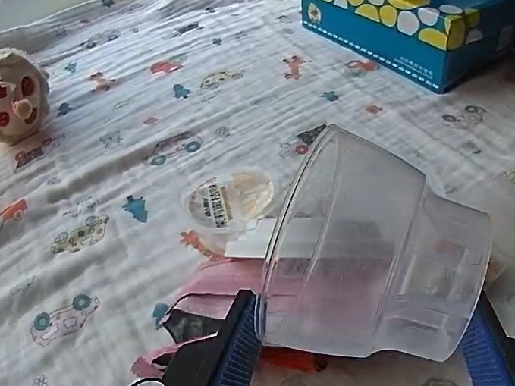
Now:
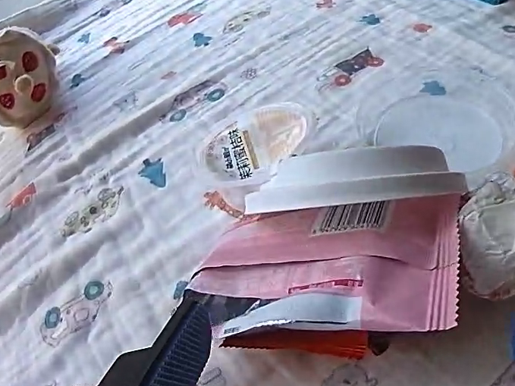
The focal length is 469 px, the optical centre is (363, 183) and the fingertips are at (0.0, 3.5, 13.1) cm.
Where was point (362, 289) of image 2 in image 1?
[314, 321]
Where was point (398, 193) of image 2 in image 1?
[346, 253]
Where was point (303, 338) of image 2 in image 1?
[267, 354]
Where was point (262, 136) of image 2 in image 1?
[236, 194]
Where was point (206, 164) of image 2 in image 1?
[189, 210]
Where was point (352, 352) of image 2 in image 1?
[301, 367]
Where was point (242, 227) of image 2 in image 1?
[218, 266]
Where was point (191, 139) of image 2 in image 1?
[171, 184]
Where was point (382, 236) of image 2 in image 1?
[331, 284]
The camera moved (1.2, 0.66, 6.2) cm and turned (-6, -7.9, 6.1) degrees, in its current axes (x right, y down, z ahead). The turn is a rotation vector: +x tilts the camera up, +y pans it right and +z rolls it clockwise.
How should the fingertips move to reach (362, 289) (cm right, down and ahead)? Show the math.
In image 1: (314, 321)
Lens distortion: small
Corrected for the turn = (314, 321) rotated by (6, 7.9, -6.1) degrees = (391, 270)
Shift in x = 391 - 362 = 29 px
Pixels from centre = 391 - 363 = 28 px
Depth = (focal length * move right - pixels from centre * move ahead) / shift = (469 * 1.2 - 28 * 6.2) / 29 = (562.8 - 173.6) / 29 = 389.2 / 29 = 13.4 cm
Right of the camera = (x - centre x) * depth / focal length = (362 - 363) * 13.4 / 469 = 0.0 cm
Down from the camera = (y - centre y) * depth / focal length = (289 - 183) * 13.4 / 469 = 3.0 cm
From the fingertips = (right, down, depth) - fingertips = (0.0, 3.0, 13.4) - (0.0, 3.5, 13.1) = (0.0, -0.5, 0.3) cm
Between the fingers? yes
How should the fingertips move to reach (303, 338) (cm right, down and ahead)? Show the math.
In image 1: (267, 354)
Lens distortion: too large to triangulate
Depth: about 16.2 cm
Right of the camera: about -2.1 cm
Down from the camera: about 5.6 cm
From the fingertips = (right, down, depth) - fingertips = (-2.1, 5.6, 16.2) - (0.0, 3.5, 13.1) = (-2.1, 2.1, 3.1) cm
Between the fingers? no
